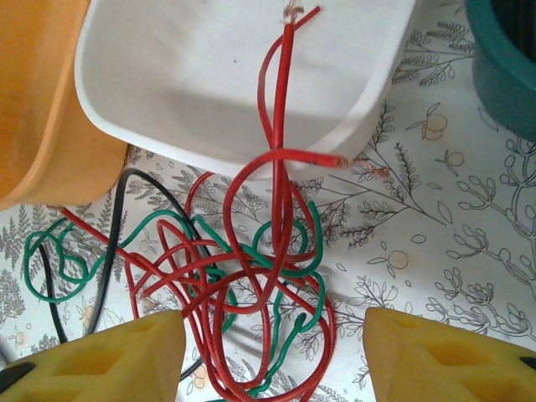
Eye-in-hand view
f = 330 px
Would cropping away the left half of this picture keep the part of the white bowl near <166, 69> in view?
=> no
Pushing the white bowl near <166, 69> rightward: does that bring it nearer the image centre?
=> yes
